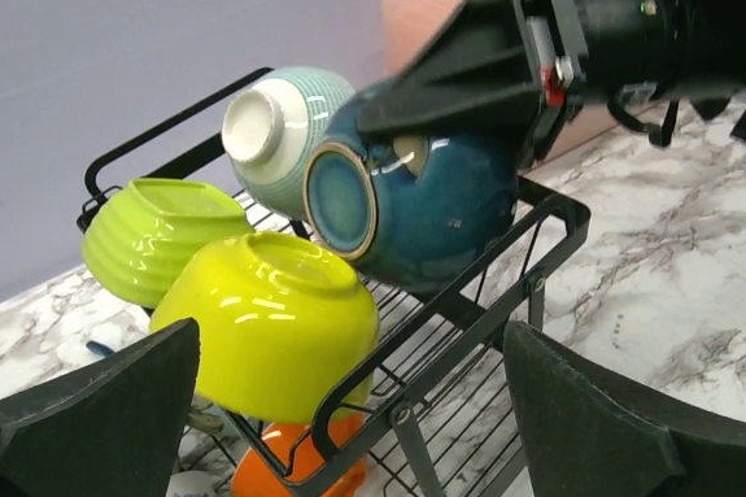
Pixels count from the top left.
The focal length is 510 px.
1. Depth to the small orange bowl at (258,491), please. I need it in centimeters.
35.0
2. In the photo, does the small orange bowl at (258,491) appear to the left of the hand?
yes
